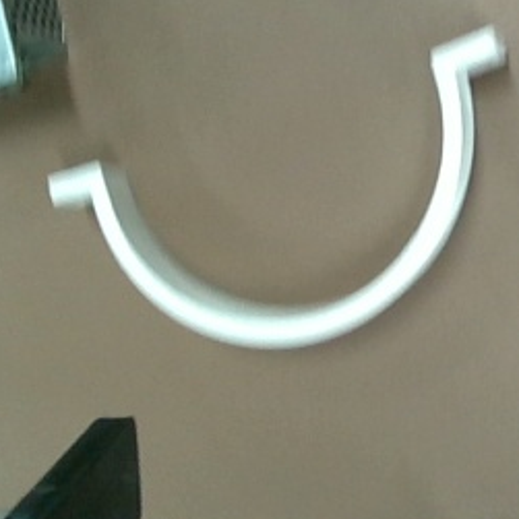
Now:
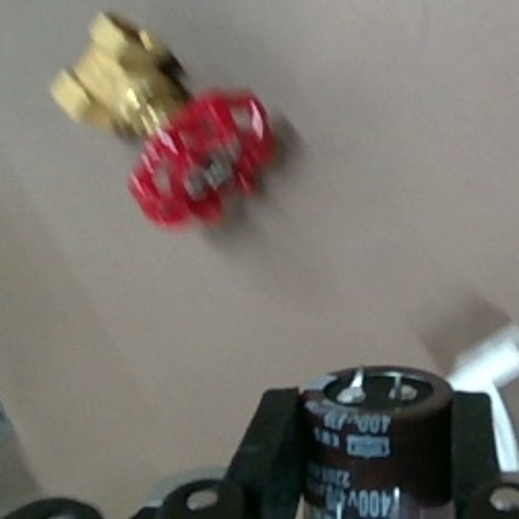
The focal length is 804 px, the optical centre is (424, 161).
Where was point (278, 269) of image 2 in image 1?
out of view
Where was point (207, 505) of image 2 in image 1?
on the gripper
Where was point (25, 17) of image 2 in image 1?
out of view
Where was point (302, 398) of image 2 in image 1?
on the gripper
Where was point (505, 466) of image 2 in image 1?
[458, 152]
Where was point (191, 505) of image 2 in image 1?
on the gripper
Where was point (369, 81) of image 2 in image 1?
out of view
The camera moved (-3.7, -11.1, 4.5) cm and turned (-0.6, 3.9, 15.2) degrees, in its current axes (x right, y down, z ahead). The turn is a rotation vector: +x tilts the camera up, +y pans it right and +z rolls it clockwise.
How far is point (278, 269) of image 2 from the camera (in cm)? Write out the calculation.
Match in image 1: out of view, so can't triangulate
Depth by eye ≈ 28.8 cm
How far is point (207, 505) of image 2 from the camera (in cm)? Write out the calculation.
Match in image 1: it moves with the camera, so can't triangulate
Depth by eye ≈ 11.7 cm
